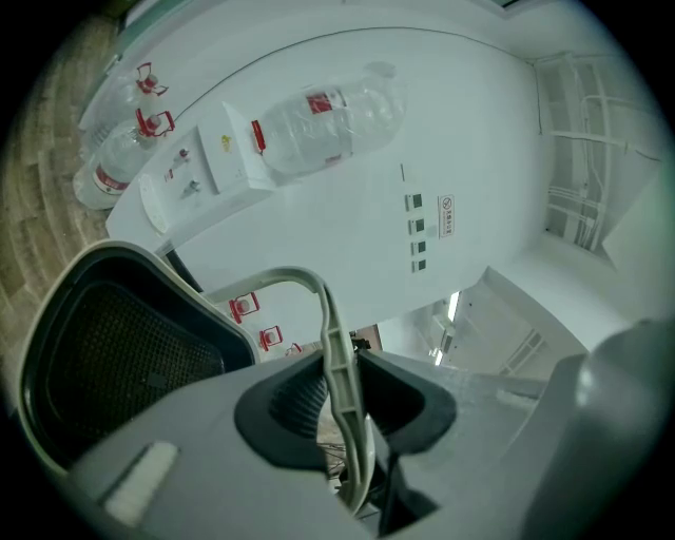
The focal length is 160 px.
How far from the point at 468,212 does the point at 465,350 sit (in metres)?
3.817

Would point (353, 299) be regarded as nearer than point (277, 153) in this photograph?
No

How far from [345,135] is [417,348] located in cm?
494.1

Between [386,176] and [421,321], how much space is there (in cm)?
381.8

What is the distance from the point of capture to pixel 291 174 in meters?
0.580

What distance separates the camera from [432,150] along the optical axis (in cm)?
57.6

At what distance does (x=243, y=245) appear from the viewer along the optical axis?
2.293ft

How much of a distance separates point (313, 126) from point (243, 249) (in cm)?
62.3

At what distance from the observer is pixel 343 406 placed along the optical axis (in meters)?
0.077

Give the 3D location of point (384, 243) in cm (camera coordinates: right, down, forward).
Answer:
(22.0, -13.7, 78.7)

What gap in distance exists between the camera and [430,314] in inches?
134.51

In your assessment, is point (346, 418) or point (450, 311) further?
point (450, 311)

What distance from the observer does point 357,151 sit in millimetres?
451

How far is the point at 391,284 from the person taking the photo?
919 millimetres

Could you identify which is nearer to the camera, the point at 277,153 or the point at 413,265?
the point at 277,153

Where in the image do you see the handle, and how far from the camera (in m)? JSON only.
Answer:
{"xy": [336, 348], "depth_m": 0.100}

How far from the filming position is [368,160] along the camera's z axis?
58.9 cm

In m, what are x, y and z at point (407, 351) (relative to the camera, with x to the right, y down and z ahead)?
(1.873, 2.311, 4.008)

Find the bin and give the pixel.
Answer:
[110, 358]
